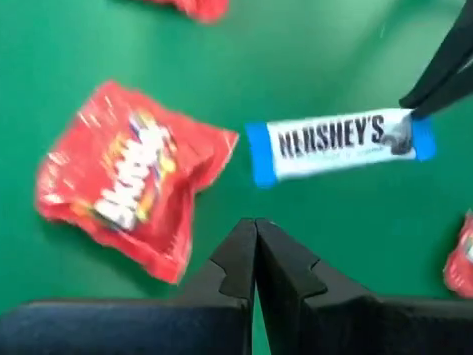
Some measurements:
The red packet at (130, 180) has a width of 6.5 centimeters.
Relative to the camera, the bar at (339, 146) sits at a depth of 15.8 centimeters.
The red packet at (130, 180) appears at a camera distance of 13.7 centimeters.
